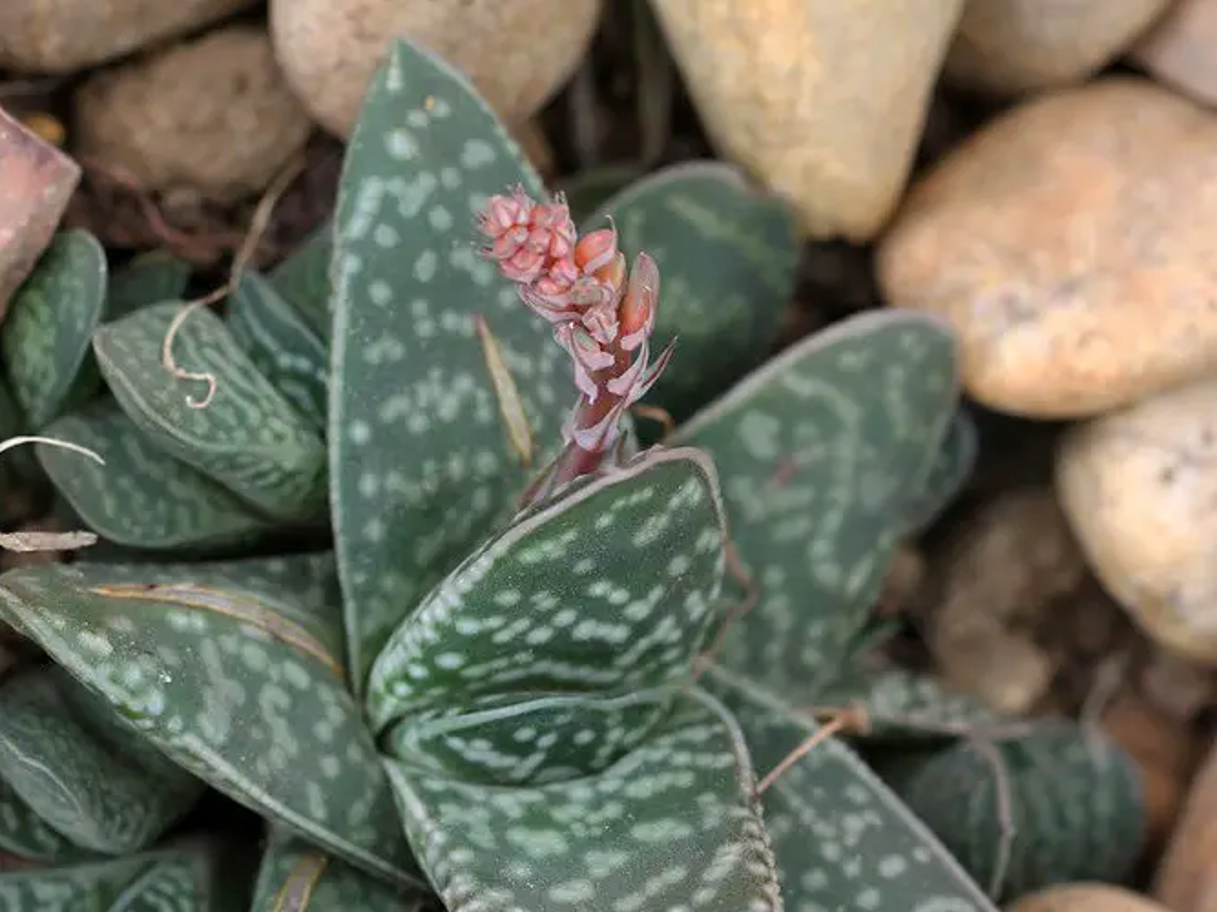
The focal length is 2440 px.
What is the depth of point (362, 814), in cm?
33.4
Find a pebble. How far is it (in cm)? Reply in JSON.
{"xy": [194, 117], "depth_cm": 38.8}
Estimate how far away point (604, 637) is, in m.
0.323
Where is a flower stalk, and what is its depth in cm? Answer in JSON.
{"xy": [581, 316], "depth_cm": 27.6}
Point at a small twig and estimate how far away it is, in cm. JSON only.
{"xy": [228, 283], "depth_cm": 39.3}
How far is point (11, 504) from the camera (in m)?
0.371
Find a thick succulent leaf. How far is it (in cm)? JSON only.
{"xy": [427, 343], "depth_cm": 34.2}
